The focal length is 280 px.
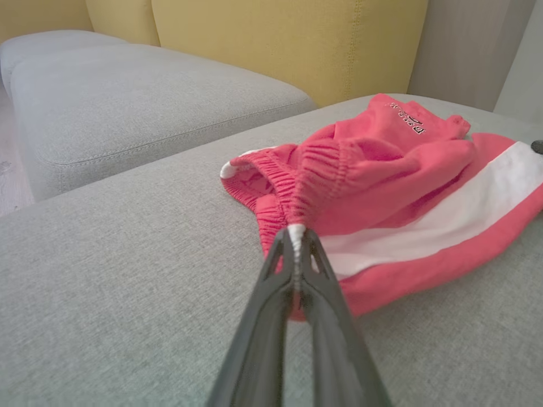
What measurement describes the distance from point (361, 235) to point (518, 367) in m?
0.098

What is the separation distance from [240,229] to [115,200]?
121mm

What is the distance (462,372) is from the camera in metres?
0.115

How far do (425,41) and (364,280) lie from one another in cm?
87.5

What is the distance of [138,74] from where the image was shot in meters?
0.662

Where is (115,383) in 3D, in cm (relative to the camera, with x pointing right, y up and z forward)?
(-6.7, -7.8, 11.9)

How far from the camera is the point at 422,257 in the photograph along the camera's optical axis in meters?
0.139

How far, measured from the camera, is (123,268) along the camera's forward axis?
173mm

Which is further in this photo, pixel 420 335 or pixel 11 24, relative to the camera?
pixel 11 24

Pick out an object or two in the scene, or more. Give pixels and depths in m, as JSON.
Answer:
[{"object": "yellow backrest", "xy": [272, 39], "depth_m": 0.758}, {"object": "garment", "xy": [386, 191], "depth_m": 0.149}]

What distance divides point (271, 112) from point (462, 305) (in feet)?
1.681

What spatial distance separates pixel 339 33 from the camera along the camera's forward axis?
604 millimetres

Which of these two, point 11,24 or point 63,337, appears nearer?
point 63,337

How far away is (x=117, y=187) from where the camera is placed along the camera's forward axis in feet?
0.877

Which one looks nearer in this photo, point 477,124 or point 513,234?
point 513,234

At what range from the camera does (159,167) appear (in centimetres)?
29.6

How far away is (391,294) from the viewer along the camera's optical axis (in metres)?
0.121

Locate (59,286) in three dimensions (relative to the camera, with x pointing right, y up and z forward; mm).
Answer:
(-122, -48, 165)
